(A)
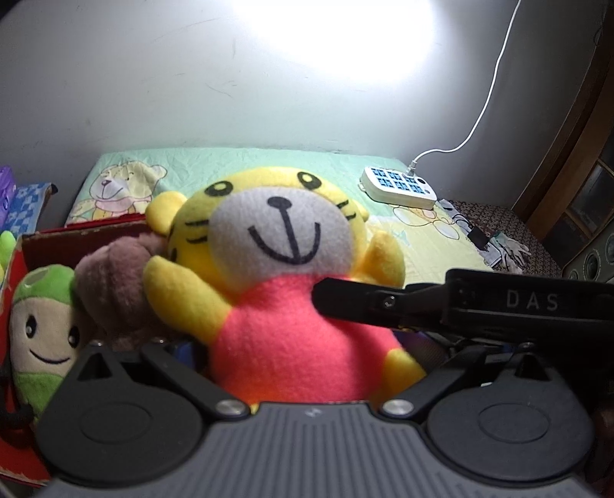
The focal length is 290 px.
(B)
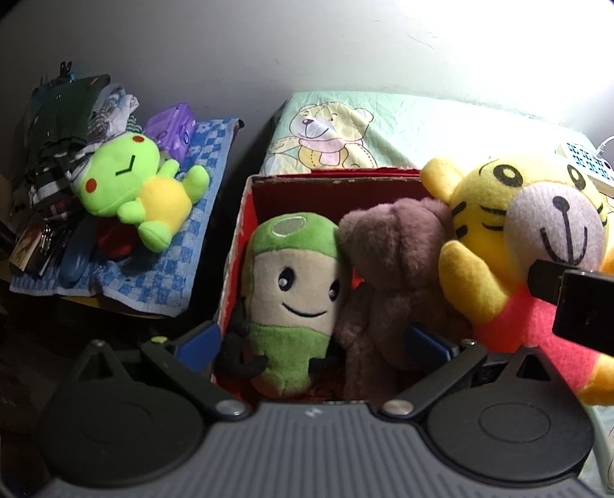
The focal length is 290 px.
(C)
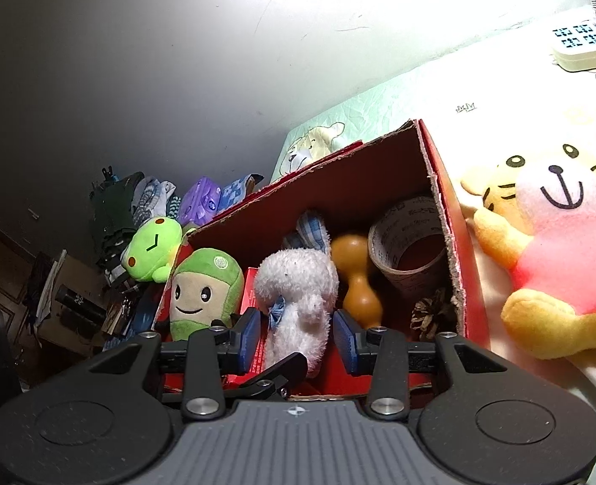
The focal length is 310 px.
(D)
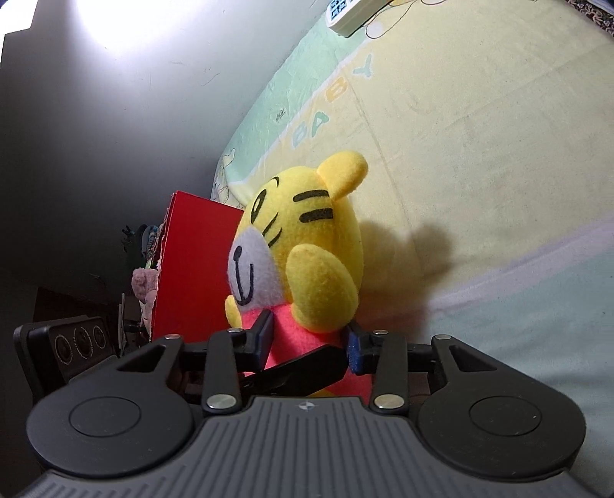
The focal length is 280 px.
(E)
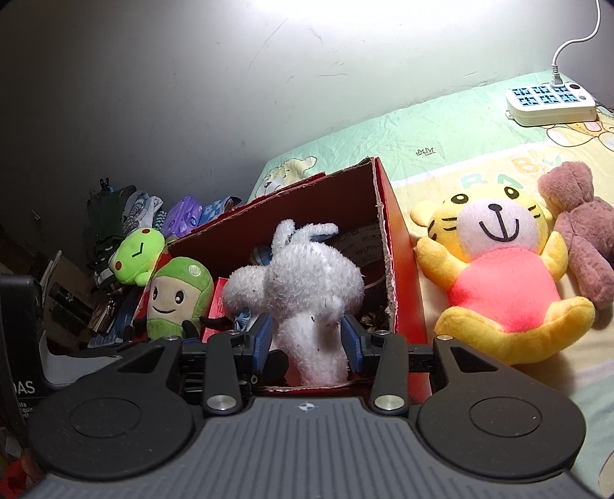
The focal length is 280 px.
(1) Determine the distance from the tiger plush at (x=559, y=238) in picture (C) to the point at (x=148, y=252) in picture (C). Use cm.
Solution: 58.0
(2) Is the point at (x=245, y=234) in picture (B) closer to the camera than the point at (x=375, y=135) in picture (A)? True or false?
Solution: true
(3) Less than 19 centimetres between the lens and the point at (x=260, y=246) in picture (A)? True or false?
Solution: true
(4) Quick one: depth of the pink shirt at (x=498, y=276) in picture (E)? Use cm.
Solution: 17.5
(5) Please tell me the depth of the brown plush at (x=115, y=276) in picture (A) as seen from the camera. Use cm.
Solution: 12.7
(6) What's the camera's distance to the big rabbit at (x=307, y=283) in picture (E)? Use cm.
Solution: 19.9
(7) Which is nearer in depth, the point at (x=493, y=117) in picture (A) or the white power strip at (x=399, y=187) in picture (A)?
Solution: white power strip at (x=399, y=187) in picture (A)
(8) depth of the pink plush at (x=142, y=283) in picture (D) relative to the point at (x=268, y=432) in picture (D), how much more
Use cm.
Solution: 34.5
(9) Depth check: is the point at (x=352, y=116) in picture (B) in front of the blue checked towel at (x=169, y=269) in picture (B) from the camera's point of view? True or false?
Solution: false
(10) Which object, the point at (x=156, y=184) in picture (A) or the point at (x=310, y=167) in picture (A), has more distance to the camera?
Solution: point at (x=310, y=167) in picture (A)
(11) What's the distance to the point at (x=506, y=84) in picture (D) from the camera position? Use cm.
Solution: 12.9
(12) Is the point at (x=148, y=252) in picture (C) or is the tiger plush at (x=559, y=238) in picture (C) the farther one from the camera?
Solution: point at (x=148, y=252) in picture (C)
